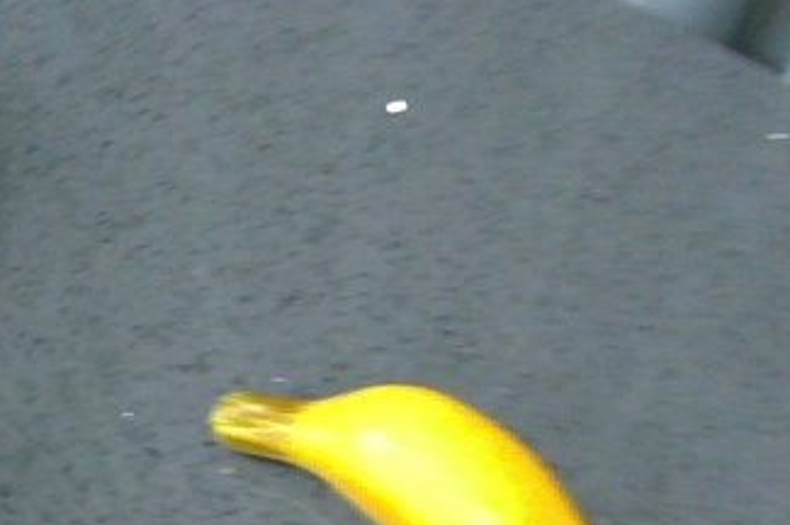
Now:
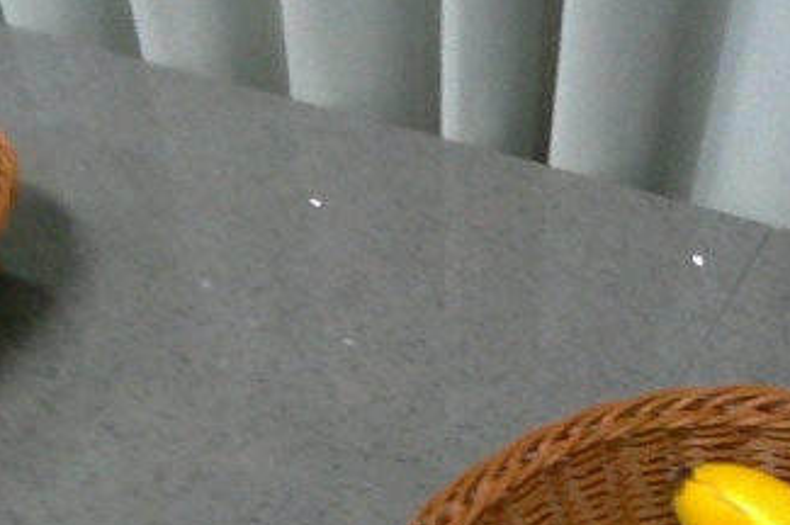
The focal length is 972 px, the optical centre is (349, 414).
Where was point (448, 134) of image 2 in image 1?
out of view
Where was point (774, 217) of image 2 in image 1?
out of view
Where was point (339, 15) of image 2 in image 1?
out of view
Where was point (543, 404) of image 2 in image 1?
out of view
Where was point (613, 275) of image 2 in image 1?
out of view
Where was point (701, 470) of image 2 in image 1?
out of view
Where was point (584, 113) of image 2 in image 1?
out of view
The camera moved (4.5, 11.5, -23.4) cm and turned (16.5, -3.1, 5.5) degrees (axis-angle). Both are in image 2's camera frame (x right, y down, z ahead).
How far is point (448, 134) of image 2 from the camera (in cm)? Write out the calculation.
Same point in image 1: out of view, so can't triangulate
Depth ≈ 61.7 cm
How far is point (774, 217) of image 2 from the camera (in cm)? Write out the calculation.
Same point in image 1: out of view, so can't triangulate
Depth ≈ 53.0 cm
